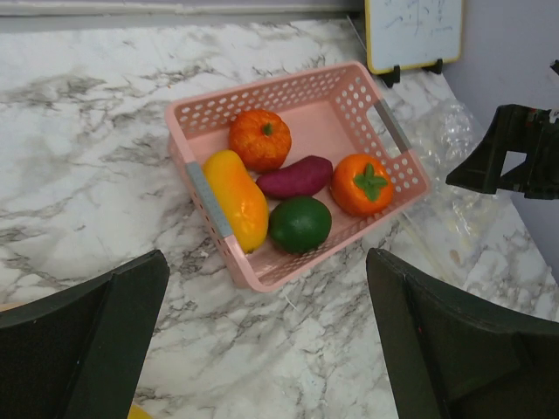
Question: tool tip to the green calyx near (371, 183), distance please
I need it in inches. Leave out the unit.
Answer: 12.8

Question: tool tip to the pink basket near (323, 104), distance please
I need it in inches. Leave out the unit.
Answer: 17.0

